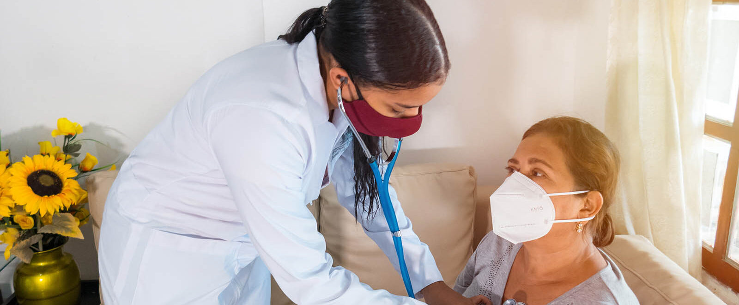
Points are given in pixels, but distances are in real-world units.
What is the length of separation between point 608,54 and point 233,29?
4.31 feet

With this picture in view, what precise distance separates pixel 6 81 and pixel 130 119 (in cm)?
45

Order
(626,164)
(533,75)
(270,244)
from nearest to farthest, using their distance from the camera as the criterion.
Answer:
(270,244), (626,164), (533,75)

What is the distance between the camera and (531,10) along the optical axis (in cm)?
201

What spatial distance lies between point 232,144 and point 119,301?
1.73 feet

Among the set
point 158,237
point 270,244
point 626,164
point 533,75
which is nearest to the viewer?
point 270,244

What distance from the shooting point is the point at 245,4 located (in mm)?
1945

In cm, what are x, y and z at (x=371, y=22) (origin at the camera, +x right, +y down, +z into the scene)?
(0, -21, 88)

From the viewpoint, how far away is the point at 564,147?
1.24 metres

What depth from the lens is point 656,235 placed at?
162 centimetres

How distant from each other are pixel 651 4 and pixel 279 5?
121 centimetres

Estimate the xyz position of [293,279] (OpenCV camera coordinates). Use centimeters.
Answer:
(-14, 23, 98)

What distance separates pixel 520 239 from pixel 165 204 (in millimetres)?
798

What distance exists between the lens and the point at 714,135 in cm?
167

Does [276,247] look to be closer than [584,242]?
Yes

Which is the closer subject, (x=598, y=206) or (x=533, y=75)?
(x=598, y=206)

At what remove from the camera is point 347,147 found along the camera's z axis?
1351 millimetres

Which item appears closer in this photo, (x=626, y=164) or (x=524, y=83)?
(x=626, y=164)

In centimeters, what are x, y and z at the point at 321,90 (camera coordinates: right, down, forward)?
(-9, -12, 100)

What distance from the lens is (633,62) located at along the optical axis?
5.49ft

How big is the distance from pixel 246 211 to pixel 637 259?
1.13m

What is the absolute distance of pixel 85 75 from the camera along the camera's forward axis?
6.49 feet

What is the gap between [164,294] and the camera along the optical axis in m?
1.15
